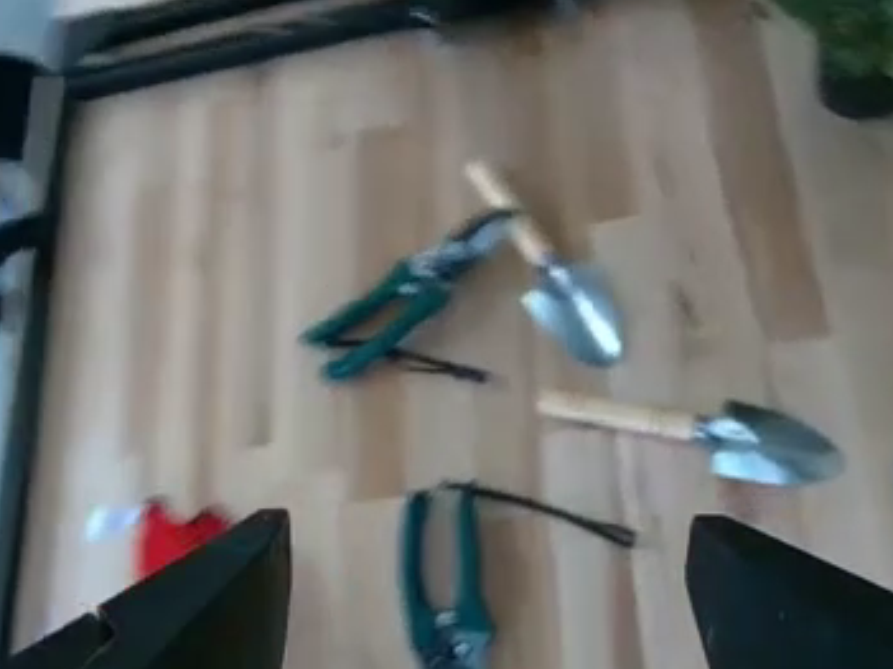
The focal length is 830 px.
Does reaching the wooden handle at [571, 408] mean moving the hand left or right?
right

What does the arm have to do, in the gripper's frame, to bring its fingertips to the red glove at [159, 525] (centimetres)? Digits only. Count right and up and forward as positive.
[-16.9, -17.9, 35.7]

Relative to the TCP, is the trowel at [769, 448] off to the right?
yes

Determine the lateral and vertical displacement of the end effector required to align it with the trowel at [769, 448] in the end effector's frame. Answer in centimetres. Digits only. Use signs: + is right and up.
[19.2, -12.2]

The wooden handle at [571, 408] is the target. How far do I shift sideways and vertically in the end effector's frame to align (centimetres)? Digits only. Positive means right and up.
[8.3, -11.0]

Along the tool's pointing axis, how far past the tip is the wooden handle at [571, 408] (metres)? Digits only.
0.378

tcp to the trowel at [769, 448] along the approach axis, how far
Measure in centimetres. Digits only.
34.1

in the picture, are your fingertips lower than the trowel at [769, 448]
yes

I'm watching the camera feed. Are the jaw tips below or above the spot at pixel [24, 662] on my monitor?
above

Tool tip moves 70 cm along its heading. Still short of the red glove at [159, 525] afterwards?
no

